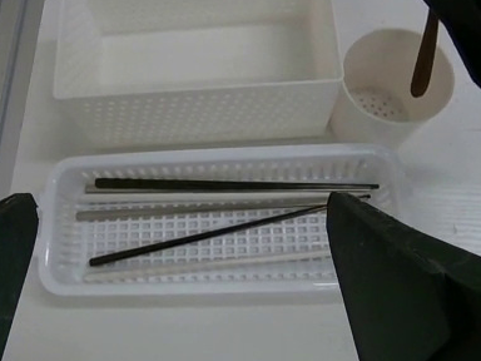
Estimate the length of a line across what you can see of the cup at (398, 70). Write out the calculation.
Actual size ≈ 8.3 cm
Edges: (382, 144), (408, 30)
Size in pixels = √((408 − 382)² + (144 − 30)²) = 117 px
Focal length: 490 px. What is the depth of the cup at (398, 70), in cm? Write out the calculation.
Distance from the camera = focal length × actual size ÷ size in pixels = 490 × 8.3 ÷ 117 = 34.8 cm
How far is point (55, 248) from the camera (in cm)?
37.4
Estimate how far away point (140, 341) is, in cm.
37.2
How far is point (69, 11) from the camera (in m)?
0.38
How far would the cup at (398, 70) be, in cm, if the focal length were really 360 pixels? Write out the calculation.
Distance from the camera = focal length × actual size ÷ size in pixels = 360 × 8.3 ÷ 117 = 25.5 cm
